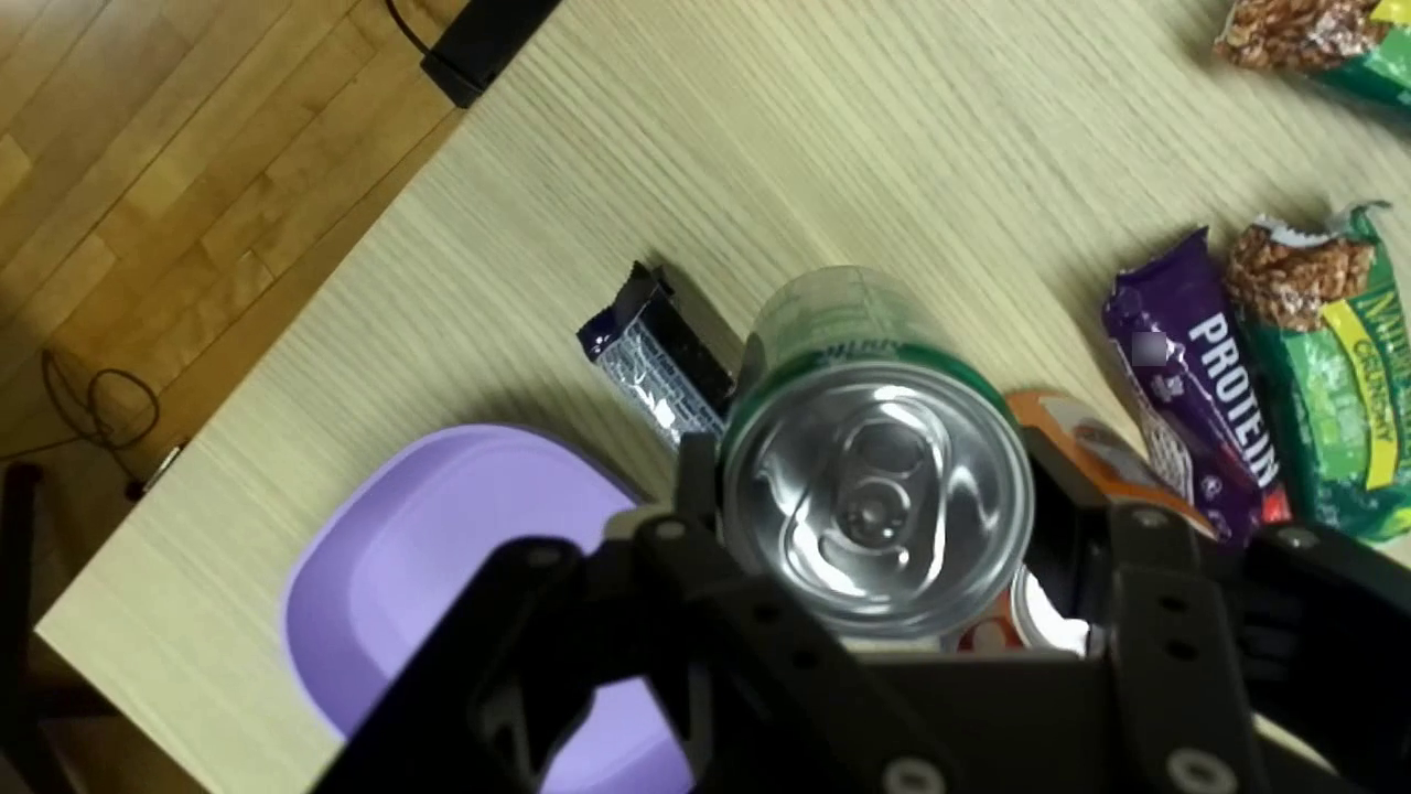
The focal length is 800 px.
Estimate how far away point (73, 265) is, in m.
1.210
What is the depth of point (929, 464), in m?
0.142
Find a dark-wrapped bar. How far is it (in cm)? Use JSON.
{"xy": [663, 376], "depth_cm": 29.9}
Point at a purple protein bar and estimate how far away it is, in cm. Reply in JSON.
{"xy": [1197, 386], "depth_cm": 26.0}
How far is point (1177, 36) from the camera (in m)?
0.260
